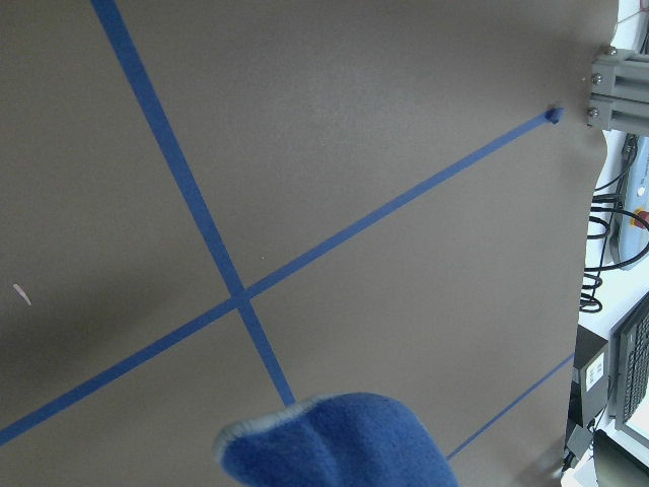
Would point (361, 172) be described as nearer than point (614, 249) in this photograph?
Yes

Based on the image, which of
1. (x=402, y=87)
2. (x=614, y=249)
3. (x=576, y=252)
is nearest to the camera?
(x=402, y=87)

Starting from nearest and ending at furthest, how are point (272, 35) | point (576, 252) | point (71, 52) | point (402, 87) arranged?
1. point (71, 52)
2. point (272, 35)
3. point (402, 87)
4. point (576, 252)

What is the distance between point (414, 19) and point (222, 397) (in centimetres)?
29.9

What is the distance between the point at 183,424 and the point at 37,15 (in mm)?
270

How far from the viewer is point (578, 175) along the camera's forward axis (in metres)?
0.49

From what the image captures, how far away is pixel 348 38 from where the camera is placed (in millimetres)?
292

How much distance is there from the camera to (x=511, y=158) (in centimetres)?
42.5

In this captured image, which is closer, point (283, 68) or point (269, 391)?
point (283, 68)

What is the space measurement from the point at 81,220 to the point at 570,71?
412 mm

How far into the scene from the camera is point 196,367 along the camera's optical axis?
1.082 ft

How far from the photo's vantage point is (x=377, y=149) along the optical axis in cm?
33.9

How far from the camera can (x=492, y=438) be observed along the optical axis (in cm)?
64.8

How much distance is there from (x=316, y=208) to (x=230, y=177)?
0.07 metres

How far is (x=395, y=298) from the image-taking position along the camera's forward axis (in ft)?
1.37

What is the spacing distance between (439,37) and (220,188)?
186 millimetres

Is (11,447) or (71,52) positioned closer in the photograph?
(71,52)

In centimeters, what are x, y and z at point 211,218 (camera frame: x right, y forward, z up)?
(-7.0, 29.1, 1.7)

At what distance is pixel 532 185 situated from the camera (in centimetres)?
45.9

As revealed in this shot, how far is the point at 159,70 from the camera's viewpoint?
0.24m

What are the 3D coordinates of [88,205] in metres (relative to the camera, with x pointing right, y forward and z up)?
(-0.125, 0.250, 0.022)

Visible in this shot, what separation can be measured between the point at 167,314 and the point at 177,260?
0.124ft

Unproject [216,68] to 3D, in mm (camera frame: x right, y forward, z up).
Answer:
(-59, 257, 97)
